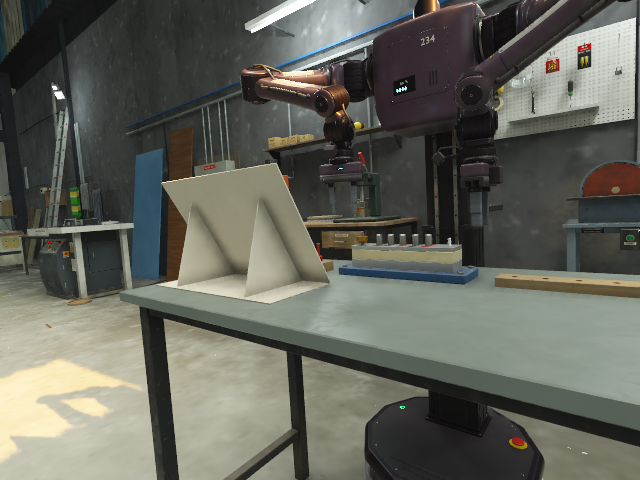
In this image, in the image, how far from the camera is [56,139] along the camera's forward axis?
819.3cm

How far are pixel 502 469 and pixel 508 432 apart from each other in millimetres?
182

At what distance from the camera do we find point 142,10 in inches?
229.50

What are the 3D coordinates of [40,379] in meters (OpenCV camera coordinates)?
(-1.806, 0.901, 2.363)

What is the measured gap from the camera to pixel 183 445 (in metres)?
1.60

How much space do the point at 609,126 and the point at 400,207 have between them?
160.7cm

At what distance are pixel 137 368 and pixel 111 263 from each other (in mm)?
3304

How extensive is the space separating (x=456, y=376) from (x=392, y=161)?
10.560 ft

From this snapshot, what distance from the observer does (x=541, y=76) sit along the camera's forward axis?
2632mm

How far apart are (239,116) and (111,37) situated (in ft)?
12.69

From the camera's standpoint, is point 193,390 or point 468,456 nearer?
point 468,456

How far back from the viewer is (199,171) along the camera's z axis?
5068mm

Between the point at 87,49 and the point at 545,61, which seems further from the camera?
the point at 87,49

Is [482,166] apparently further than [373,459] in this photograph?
No

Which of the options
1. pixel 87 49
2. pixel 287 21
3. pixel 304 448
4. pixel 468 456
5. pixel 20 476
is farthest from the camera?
pixel 87 49

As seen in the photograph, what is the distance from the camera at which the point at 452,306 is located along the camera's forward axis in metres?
0.60

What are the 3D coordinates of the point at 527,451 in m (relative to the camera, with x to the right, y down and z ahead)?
(0.599, 0.611, 1.056)

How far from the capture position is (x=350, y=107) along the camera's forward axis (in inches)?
144.14

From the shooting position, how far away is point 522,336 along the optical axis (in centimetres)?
45.8

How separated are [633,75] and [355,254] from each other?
102.28 inches

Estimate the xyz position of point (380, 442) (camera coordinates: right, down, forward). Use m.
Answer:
(0.188, 0.629, 1.136)

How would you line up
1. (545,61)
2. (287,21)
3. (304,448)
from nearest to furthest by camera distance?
(304,448)
(545,61)
(287,21)

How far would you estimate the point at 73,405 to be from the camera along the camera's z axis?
200.2 cm
